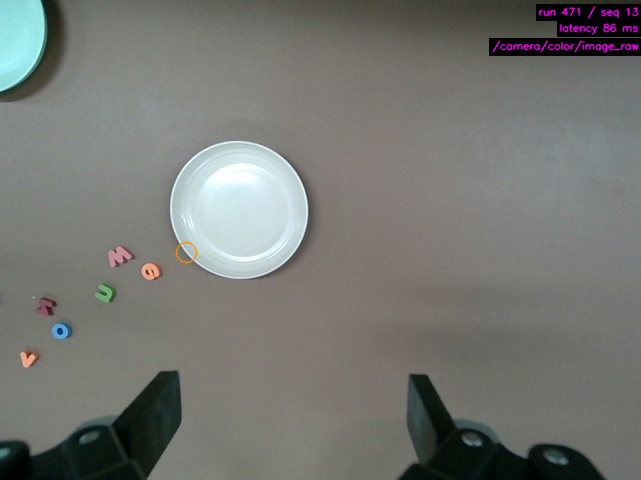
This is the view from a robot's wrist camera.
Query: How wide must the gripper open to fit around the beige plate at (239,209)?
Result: around 20.1 cm
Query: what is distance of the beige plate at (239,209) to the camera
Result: around 57.7 cm
